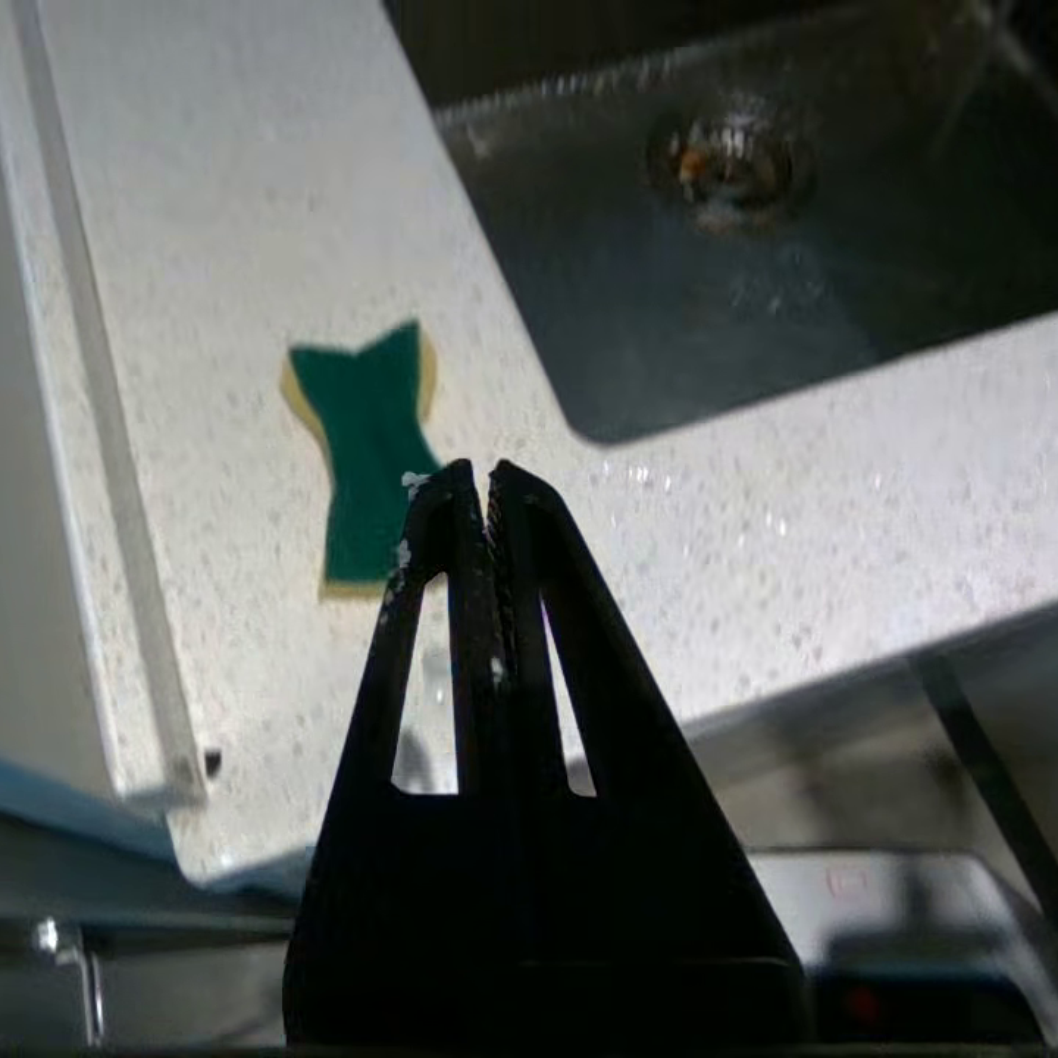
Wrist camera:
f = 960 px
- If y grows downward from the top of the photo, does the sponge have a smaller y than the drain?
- No
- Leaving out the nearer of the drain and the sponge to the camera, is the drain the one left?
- Yes
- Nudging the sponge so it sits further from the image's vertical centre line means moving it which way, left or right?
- Left
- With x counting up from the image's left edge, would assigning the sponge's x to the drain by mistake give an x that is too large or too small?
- Too small
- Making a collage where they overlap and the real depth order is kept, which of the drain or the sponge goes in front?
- The sponge
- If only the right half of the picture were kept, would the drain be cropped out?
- No
